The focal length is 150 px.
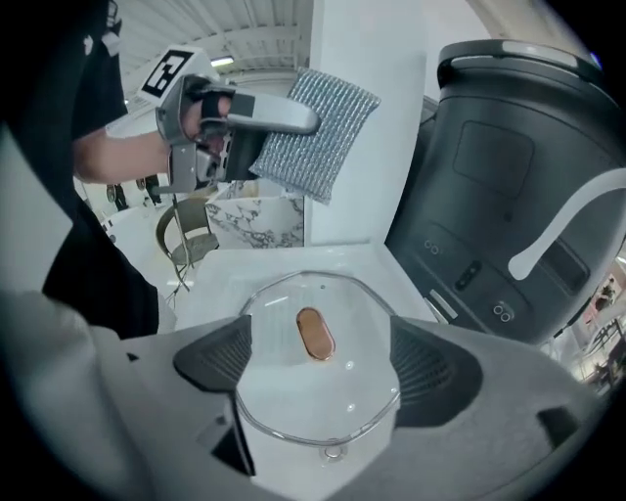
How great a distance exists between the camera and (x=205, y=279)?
0.28m

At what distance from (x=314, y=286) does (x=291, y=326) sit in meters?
0.10

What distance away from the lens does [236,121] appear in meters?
0.09

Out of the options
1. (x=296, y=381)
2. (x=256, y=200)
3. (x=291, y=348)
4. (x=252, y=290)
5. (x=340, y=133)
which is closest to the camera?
(x=340, y=133)

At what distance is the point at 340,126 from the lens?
11.1cm

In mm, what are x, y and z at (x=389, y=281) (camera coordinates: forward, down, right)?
(312, 83, 167)

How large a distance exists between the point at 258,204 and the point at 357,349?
24.95 inches

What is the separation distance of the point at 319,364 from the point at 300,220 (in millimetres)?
596

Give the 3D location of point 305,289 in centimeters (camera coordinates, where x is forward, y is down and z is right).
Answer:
(32.1, 9.9, -2.5)

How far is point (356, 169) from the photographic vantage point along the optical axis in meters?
0.30

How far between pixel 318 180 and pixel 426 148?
15.53 inches

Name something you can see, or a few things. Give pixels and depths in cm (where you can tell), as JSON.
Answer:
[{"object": "glass pot lid", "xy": [316, 391]}, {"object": "oval copper-coloured knob", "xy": [314, 335], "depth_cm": 17.1}]

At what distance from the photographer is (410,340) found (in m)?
0.07

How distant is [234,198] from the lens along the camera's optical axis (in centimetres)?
71.9

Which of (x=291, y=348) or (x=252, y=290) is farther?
(x=252, y=290)

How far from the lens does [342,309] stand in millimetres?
287

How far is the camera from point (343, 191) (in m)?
0.33

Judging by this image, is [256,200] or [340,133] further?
[256,200]
